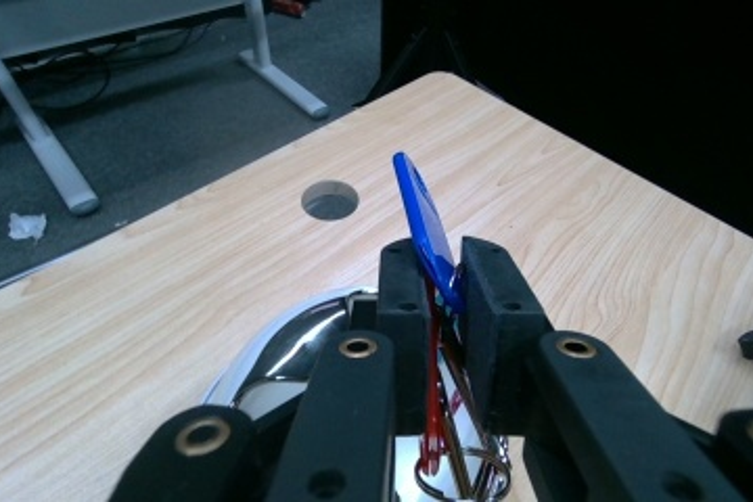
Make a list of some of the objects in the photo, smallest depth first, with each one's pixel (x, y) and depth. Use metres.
1. shiny metal bowl: [275, 369]; 0.173 m
2. crumpled white paper: [21, 226]; 1.128 m

